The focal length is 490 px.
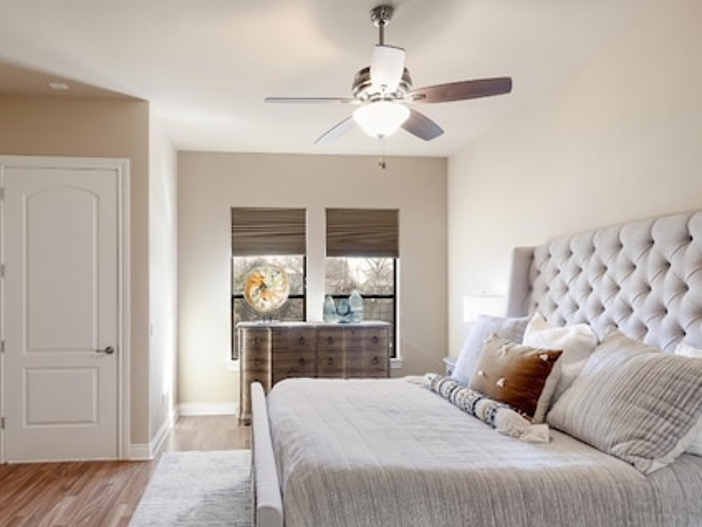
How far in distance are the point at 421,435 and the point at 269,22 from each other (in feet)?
7.15

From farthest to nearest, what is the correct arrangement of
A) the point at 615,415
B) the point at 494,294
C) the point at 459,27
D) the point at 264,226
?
1. the point at 264,226
2. the point at 494,294
3. the point at 459,27
4. the point at 615,415

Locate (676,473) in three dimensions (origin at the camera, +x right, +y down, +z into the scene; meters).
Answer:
(1.02, 0.67, 1.67)

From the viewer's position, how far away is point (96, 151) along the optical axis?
3.53m

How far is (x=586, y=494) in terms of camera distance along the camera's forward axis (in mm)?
1568

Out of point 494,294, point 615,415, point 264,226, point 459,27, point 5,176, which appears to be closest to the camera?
point 615,415

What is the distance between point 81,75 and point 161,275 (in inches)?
65.6

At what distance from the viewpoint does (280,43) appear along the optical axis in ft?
9.37

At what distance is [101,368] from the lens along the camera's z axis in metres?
3.42

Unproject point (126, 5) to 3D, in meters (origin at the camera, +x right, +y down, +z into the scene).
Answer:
(-1.13, -1.28, 2.41)

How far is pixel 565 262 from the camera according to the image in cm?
332

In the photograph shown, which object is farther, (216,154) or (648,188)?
(216,154)

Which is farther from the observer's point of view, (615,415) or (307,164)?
(307,164)

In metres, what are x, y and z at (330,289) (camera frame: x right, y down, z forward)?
(-0.25, 0.29, 5.33)

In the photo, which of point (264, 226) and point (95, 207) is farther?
point (264, 226)

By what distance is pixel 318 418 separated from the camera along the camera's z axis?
2112mm

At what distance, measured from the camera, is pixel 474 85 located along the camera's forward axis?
248 centimetres

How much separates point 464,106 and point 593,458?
2920mm

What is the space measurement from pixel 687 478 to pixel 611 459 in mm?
202

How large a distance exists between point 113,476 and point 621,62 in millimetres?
4018

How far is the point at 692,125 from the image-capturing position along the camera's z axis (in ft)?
8.50

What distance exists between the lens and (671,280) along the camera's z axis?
2.51 meters

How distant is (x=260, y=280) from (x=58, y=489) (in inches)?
105
